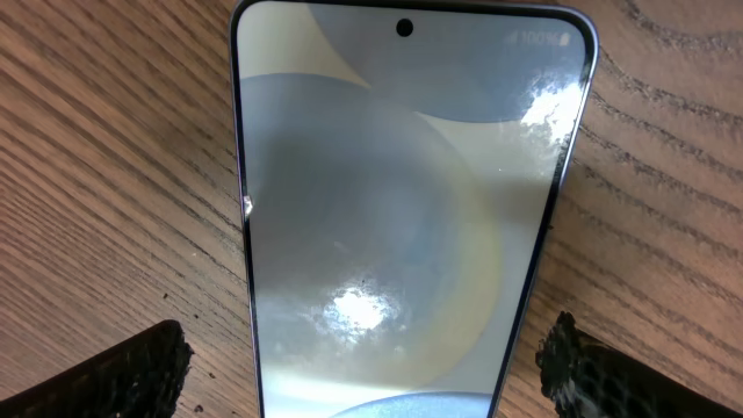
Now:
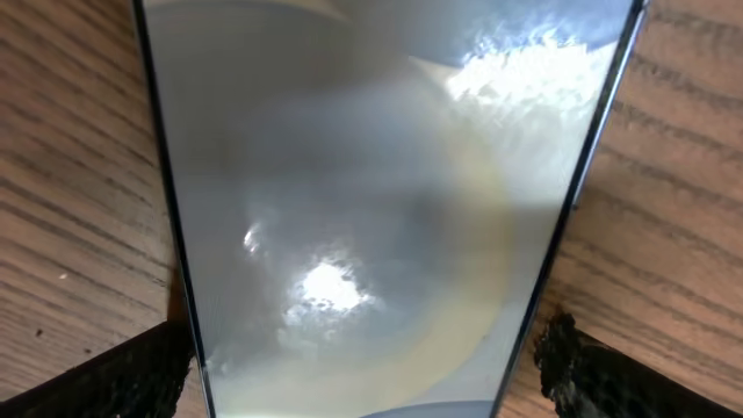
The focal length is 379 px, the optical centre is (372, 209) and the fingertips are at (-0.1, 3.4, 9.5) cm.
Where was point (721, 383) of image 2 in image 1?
out of view
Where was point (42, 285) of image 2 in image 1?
[178, 258]
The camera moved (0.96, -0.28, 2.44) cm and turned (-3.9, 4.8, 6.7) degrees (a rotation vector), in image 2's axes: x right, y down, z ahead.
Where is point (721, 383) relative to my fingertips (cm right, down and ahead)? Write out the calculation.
Match in image 1: out of view, so can't triangulate
Depth ≈ 10.6 cm
Right of the camera = (x − centre x) × depth / focal length = (721 − 372) × 10.6 / 379 = 9.8 cm
Down from the camera = (y − centre y) × depth / focal length = (383 − 209) × 10.6 / 379 = 4.9 cm
From the fingertips = (right, down, depth) − fingertips = (9.8, 4.9, 10.6) − (-0.1, 3.4, 9.5) = (9.9, 1.5, 1.1) cm
Would the fingertips close on that exact spot? no
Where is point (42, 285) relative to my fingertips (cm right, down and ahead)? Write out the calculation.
Match in image 1: (178, 258)
Lens distortion: small
Without the rotation = (178, 258) rotated by (3.9, -4.8, -6.7) degrees = (144, 259)
Shift in x = 144 − 42 = 102 px
Pixels from centre = 144 − 372 = -228 px
Depth = (focal length × move right − pixels from centre × move ahead) / shift = (379 × 0.96 − (-228) × 2.44) / 102 = (363.84 − (-556.32)) / 102 = 920.16 / 102 = 9.0 cm
Right of the camera = (x − centre x) × depth / focal length = (42 − 372) × 9.0 / 379 = -7.8 cm
Down from the camera = (y − centre y) × depth / focal length = (285 − 209) × 9.0 / 379 = 1.8 cm
From the fingertips = (right, down, depth) − fingertips = (-7.8, 1.8, 9.0) − (-0.1, 3.4, 9.5) = (-7.7, -1.6, -0.5) cm
Would the fingertips close on that exact spot? no
